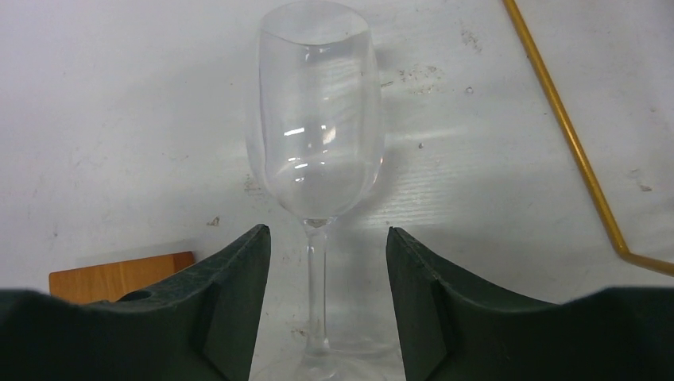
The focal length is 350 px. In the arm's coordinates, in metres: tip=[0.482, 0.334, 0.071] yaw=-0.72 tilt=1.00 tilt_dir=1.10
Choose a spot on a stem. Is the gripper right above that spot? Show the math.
Stem: pixel (316, 234)
Where the gripper would land: (361, 228)
Gap right in the picture: about -0.029 m
Gap up in the picture: about -0.004 m
Picture right, in the arm's axes = (cos(yaw), sin(yaw)) = (cos(-0.72), sin(-0.72)) = (0.752, -0.659)
Picture up, in the arm's axes = (-sin(yaw), cos(yaw)) = (0.659, 0.752)
Move = gap right * picture right + gap up * picture up = -0.029 * (0.752, -0.659) + (-0.004) * (0.659, 0.752) = (-0.024, 0.016) m
Goal = tip + move = (0.482, 0.334) + (-0.024, 0.016) = (0.458, 0.350) m
Distance to move = sqrt((-0.024)^2 + 0.016^2) = 0.029 m
Lined up (within 0.02 m)? 0.029 >= 0.02, so no
